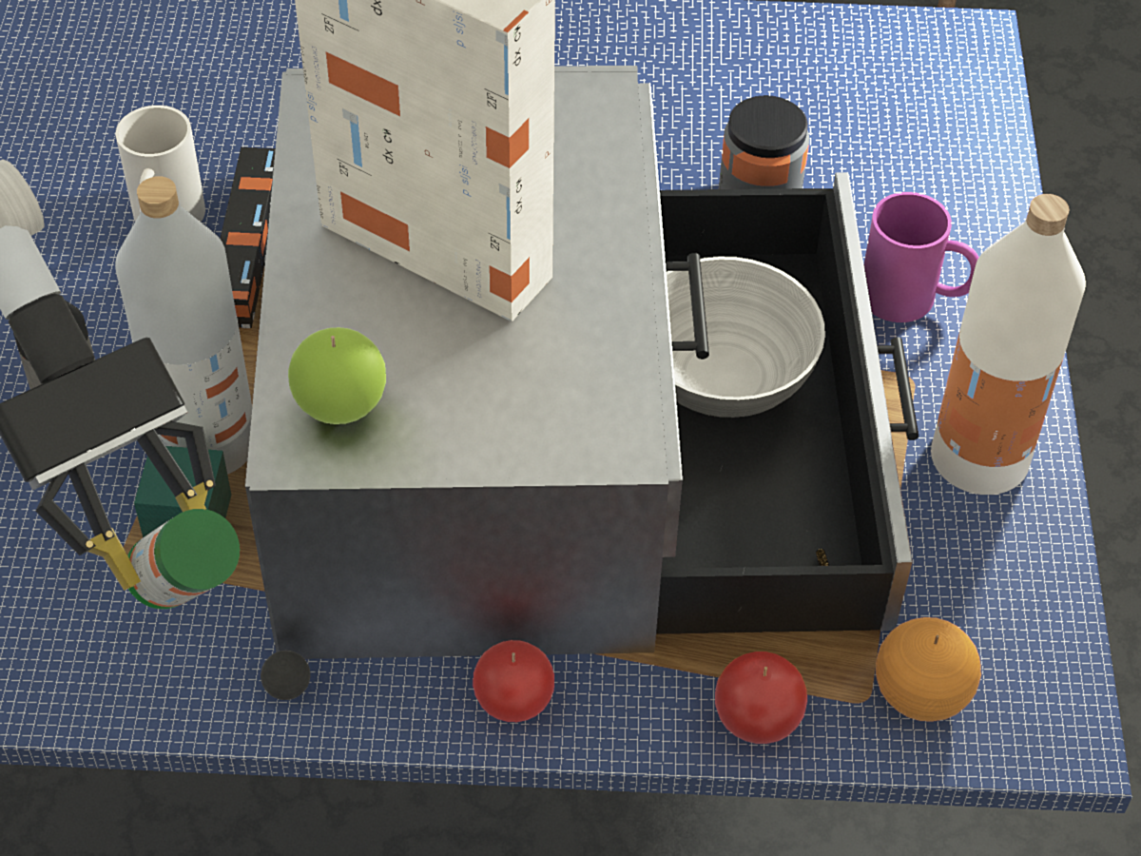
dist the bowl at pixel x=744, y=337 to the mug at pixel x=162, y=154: 0.57m
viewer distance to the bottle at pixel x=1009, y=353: 1.63m
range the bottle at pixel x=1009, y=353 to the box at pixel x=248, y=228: 0.73m
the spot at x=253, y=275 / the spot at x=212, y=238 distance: 0.26m
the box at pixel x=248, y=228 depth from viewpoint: 1.91m
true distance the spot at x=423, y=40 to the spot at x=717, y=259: 0.50m
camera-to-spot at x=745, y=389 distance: 1.83m
